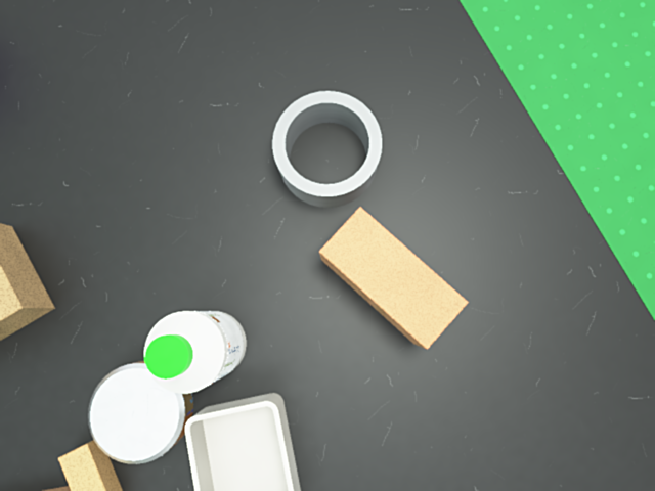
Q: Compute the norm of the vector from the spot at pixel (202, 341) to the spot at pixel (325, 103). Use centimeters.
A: Roughly 24 centimeters
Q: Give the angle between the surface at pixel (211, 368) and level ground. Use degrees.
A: Roughly 56°
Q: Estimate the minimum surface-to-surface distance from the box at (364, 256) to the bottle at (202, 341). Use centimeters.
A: Roughly 10 centimeters
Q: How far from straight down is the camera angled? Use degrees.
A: Roughly 8°
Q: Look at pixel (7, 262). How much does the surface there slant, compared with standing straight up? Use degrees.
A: Roughly 0°
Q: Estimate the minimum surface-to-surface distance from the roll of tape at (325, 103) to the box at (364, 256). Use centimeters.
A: Roughly 2 centimeters
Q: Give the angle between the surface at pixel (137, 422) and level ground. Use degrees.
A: Roughly 0°
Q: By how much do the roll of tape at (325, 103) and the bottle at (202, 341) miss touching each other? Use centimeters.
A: Roughly 13 centimeters
